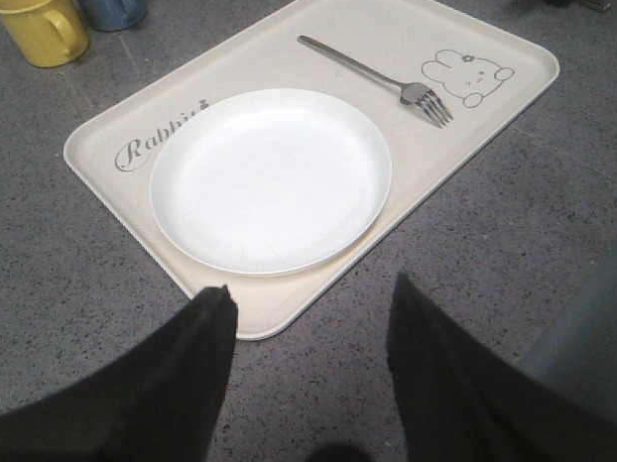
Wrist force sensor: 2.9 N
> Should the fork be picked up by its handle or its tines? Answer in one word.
Handle
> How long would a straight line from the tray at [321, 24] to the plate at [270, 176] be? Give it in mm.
Going straight from the tray at [321, 24] to the plate at [270, 176] covers 216 mm.
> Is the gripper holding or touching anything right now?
No, the gripper's fingers are open with nothing between them.
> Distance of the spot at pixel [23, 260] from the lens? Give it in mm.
In camera coordinates, the spot at pixel [23, 260] has a depth of 366 mm.
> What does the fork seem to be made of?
Shiny metal
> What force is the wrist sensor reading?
The wrist force sensor reads 2.9 N.
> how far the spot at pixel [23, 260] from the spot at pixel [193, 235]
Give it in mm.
The Euclidean distance from the spot at pixel [23, 260] to the spot at pixel [193, 235] measures 129 mm.
